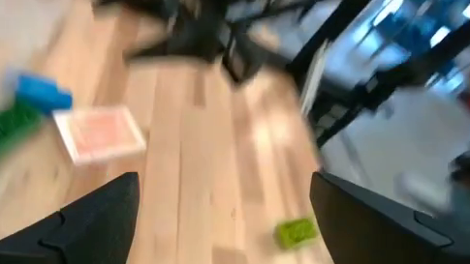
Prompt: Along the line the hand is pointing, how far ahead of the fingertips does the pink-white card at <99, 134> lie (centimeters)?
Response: 24.0

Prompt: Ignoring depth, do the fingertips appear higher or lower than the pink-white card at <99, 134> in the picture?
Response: lower

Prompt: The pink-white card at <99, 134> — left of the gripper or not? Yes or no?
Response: yes

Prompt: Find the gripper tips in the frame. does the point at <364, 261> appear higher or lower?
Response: lower

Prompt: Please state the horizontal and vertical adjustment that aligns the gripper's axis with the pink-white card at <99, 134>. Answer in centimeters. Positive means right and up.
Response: [-12.8, -7.0]

